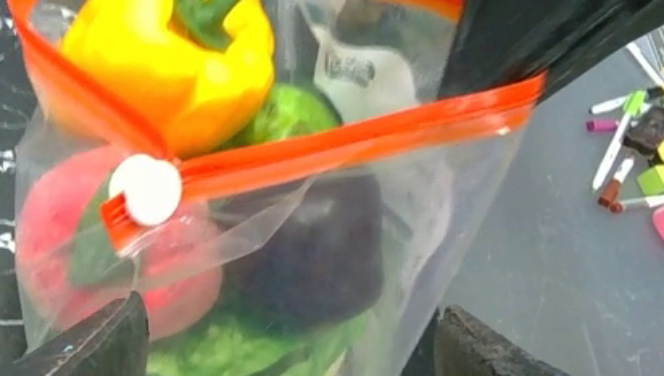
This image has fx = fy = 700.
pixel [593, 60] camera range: 177 millimeters
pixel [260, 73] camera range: 221 millimeters
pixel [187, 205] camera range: 172 millimeters
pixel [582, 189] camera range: 687 millimeters
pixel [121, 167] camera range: 169 millimeters
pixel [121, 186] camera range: 167 millimeters
